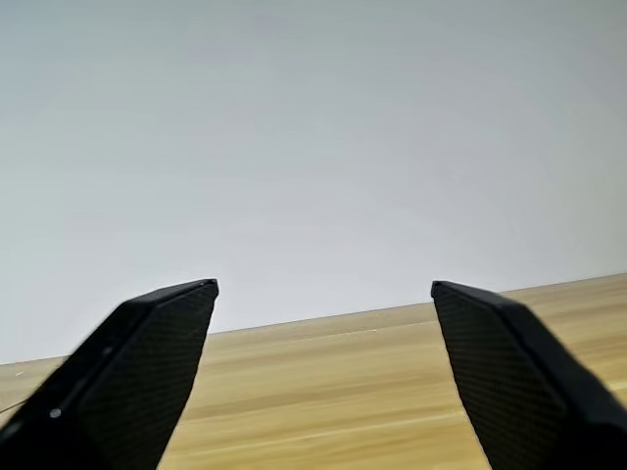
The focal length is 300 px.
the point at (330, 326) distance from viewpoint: 57.0 centimetres
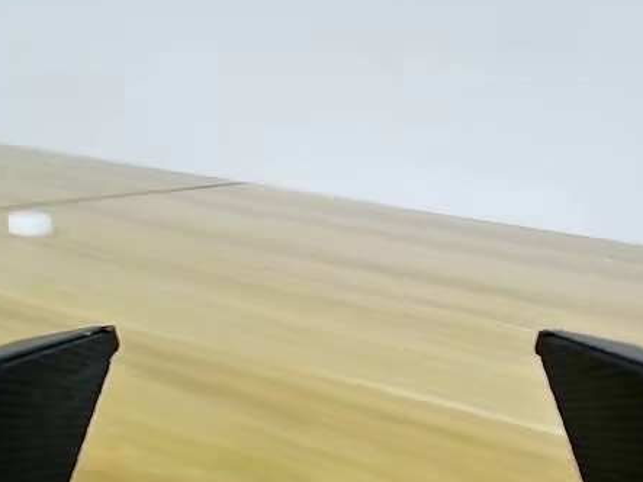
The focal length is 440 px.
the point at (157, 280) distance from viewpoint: 29.8 centimetres
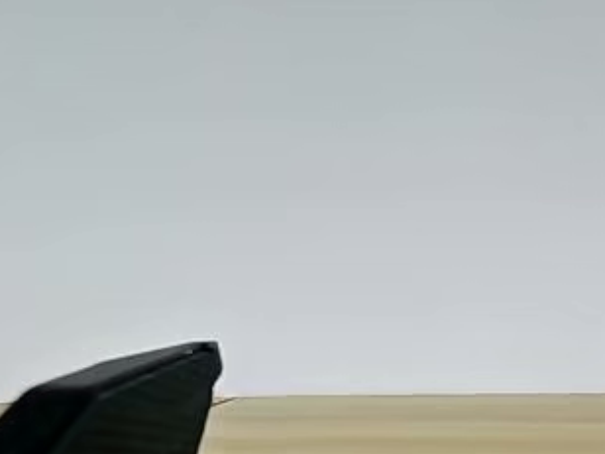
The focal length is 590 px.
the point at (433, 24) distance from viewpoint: 58.7 centimetres
